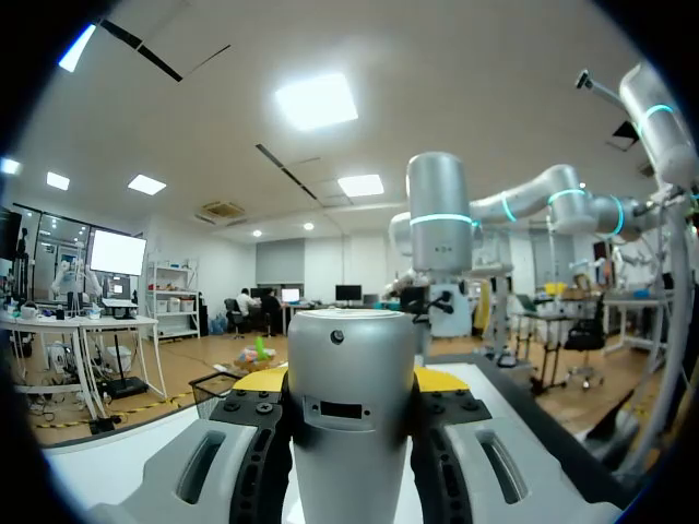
How long would a straight line from the spot at 478,305 to the spot at 423,206 be, in metres? Return JSON.
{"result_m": 4.46}
Could you estimate how far the spot at 248,352 is from the camera, in metres? Return JSON.
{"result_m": 2.37}
Which one is more in the foreground, the spot at 423,206 or the spot at 237,298? Return JSON.
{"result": "spot at 423,206"}
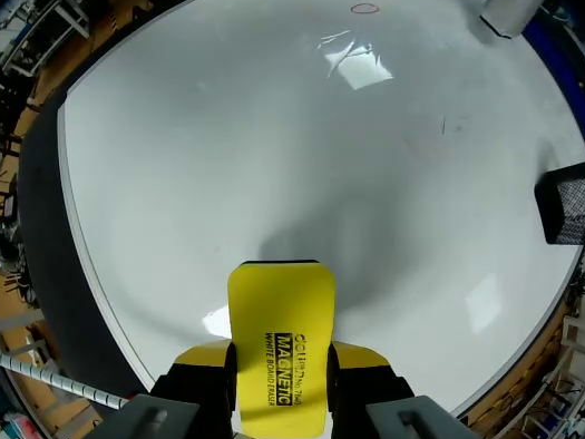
How long would a straight line from the spot at 315,412 to the spot at 107,106 be, in metres? Return JSON.
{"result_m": 0.31}
Could you estimate how far the spot at 458,313 is from the camera, in metres? Return JSON.
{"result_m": 0.15}
Which one is more in the foreground, the spot at 315,412 or the spot at 243,212? Return JSON.
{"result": "spot at 315,412"}
